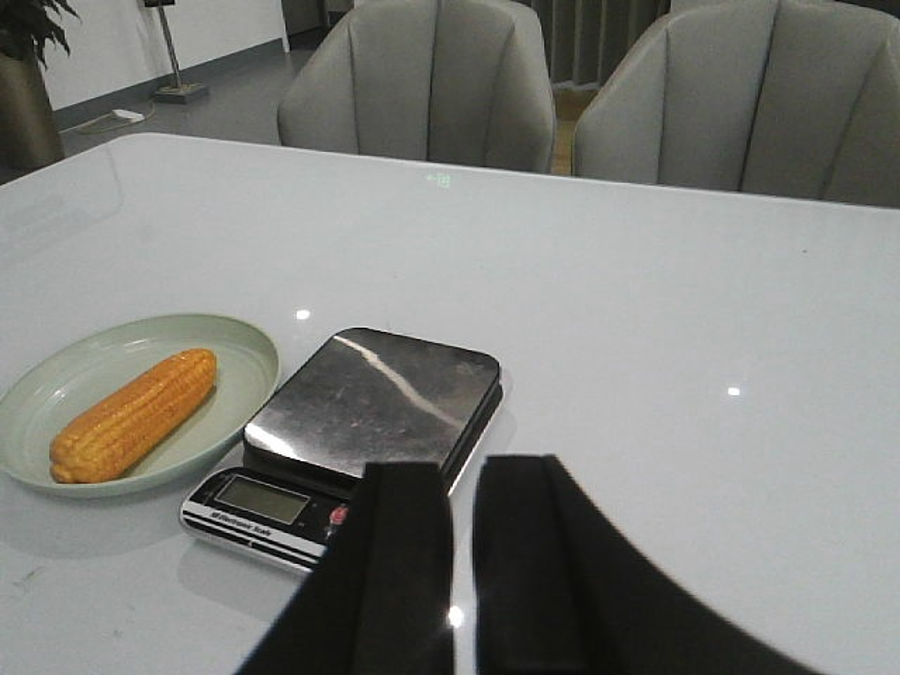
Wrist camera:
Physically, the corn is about thirteen centimetres in length.
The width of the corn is five centimetres.
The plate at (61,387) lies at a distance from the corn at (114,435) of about thirteen centimetres.
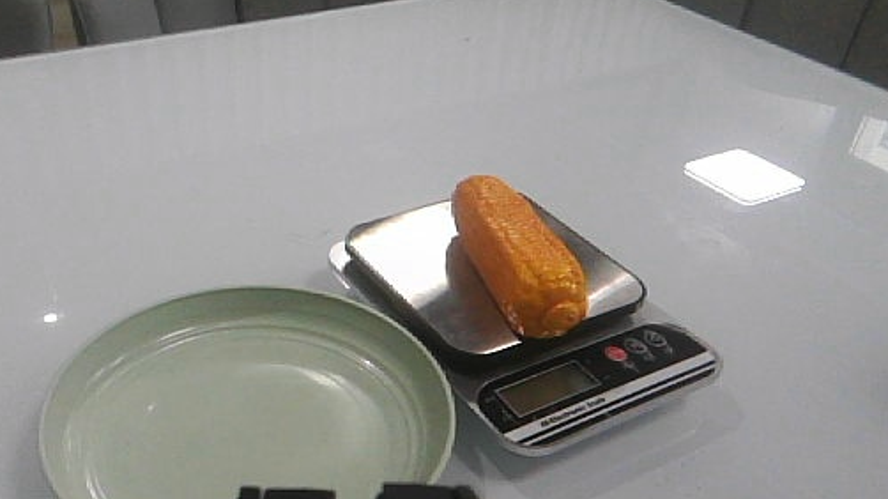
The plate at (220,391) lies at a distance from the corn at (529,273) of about seventeen centimetres.
